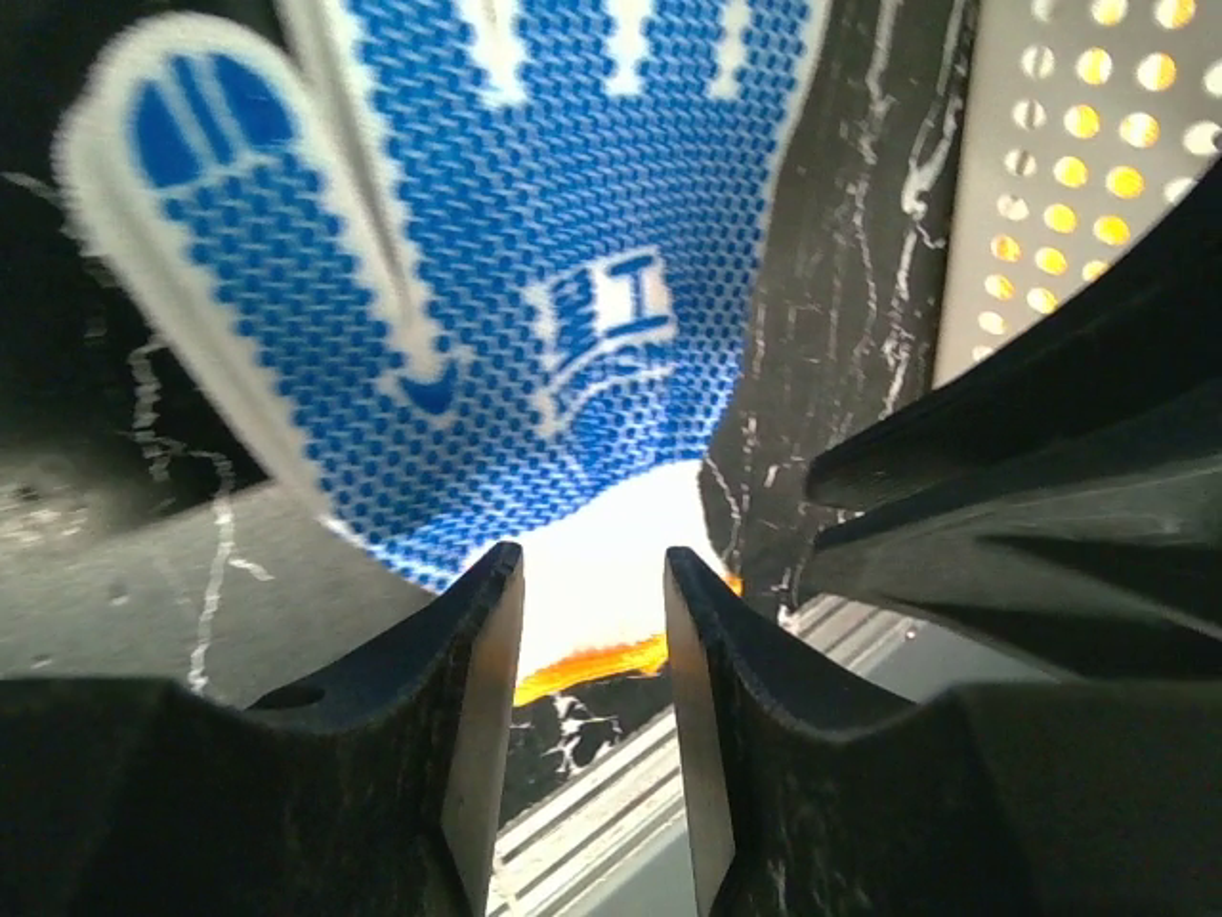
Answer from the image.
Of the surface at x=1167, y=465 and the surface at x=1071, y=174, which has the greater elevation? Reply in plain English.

The surface at x=1167, y=465 is higher.

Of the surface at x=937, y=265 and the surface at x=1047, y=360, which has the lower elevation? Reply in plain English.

It's the surface at x=937, y=265.

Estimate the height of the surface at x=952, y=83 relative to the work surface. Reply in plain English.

Its height is 0.0 centimetres.

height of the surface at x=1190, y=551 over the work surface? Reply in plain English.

It's 12.3 centimetres up.

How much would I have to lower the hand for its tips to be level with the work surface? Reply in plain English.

I'd estimate 4.6 centimetres.

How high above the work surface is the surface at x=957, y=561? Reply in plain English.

It's 9.4 centimetres up.

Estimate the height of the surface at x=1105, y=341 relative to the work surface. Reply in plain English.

It's 9.4 centimetres up.

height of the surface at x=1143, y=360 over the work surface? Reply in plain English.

It's 9.9 centimetres up.

